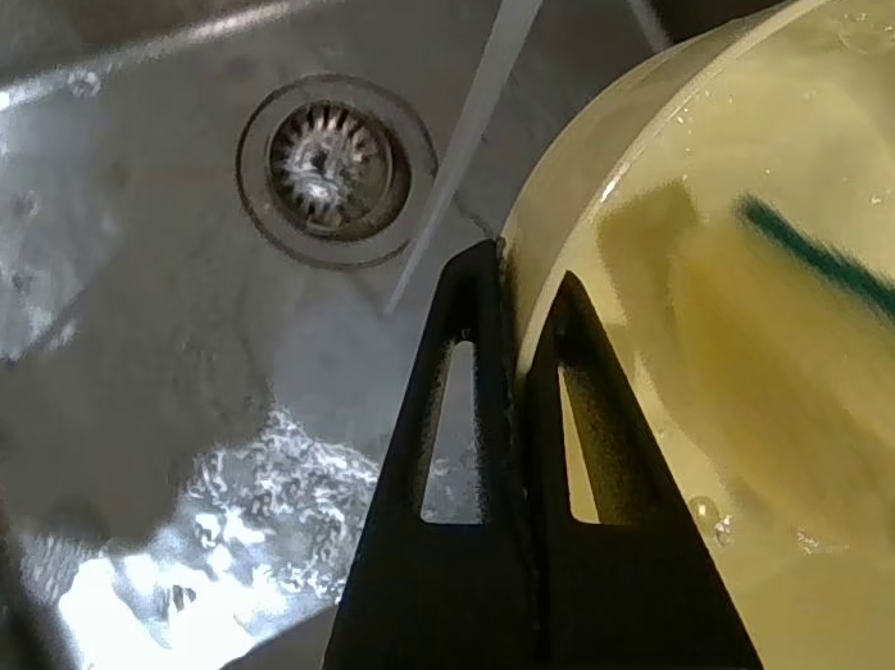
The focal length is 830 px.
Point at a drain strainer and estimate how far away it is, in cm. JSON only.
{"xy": [335, 156], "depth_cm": 47.8}
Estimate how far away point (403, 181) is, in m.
0.486
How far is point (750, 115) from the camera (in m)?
0.162
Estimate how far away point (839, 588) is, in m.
0.160
